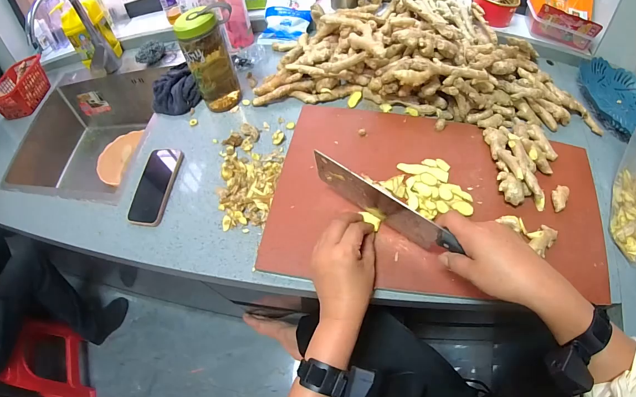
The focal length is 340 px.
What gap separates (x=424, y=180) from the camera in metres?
0.480

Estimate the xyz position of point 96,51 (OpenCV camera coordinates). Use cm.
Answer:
(-59.5, -38.4, 69.4)

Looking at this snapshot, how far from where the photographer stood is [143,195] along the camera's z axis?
21.30 inches

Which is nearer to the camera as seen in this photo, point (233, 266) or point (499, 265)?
point (499, 265)

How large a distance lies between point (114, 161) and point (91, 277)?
0.731 m

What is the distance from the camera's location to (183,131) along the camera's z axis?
617 mm

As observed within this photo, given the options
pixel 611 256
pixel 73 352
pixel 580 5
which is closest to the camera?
pixel 611 256

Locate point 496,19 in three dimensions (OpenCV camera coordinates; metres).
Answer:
(0.374, -0.399, 0.592)

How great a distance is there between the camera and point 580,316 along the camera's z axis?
240mm

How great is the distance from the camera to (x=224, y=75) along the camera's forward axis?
57.8 cm

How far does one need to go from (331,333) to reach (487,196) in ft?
0.974

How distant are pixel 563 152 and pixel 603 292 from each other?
0.255 m

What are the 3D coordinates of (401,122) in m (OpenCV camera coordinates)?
(0.137, -0.129, 0.548)

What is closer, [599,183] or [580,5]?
[599,183]

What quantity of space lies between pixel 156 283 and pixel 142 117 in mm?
685

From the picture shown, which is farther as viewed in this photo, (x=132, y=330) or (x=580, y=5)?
(x=132, y=330)

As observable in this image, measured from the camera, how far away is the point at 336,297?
1.262 feet

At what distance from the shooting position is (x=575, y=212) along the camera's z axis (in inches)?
16.73

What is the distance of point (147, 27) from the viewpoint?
87.5cm

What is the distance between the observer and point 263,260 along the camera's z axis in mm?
462

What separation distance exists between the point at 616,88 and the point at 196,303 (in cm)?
158.7

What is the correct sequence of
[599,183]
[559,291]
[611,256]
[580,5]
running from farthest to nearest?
[580,5] → [599,183] → [611,256] → [559,291]

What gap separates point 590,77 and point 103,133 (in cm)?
143.3
